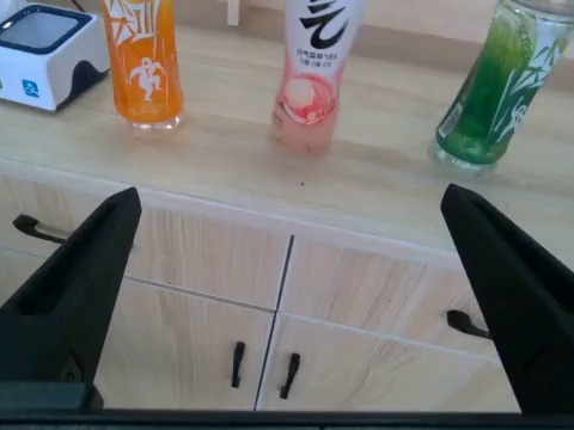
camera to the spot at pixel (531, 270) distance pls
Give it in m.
About 0.093 m.
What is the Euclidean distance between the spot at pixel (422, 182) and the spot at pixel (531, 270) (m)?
About 0.324 m.
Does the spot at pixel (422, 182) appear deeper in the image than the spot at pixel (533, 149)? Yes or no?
No.
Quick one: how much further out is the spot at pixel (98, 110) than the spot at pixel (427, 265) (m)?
About 0.073 m.
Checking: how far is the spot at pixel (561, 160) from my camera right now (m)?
About 0.459 m.
